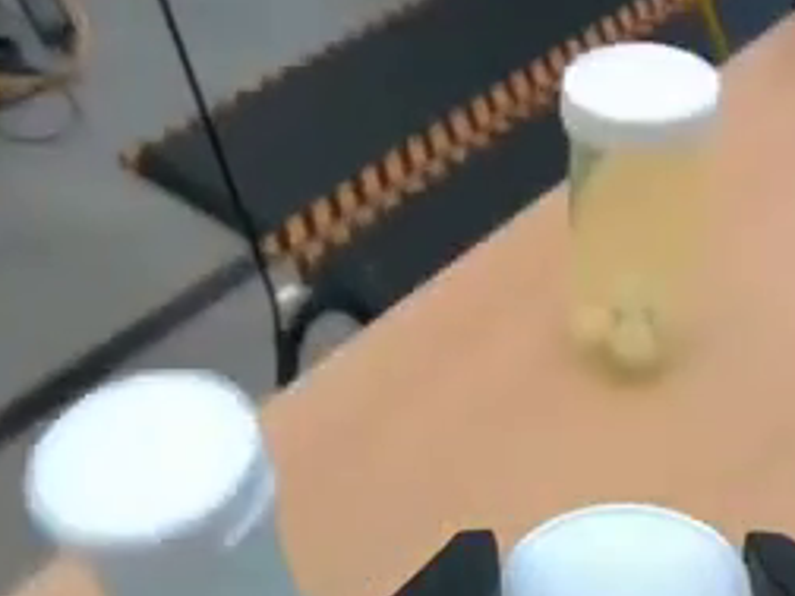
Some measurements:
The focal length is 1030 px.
A string stretched from the white bottle cap at pixel (623, 584) to the white-capped bottle at pixel (153, 471) would measure 56 millimetres.
Between the yellow bottle at pixel (635, 86) and the white-capped bottle at pixel (153, 471), the lens is nearest to the white-capped bottle.
The yellow bottle at pixel (635, 86) has a width of 25 millimetres.
The estimated length of the yellow bottle at pixel (635, 86) is 62 millimetres.
The range from the camera to the white bottle cap at pixel (623, 584) is 99 millimetres.
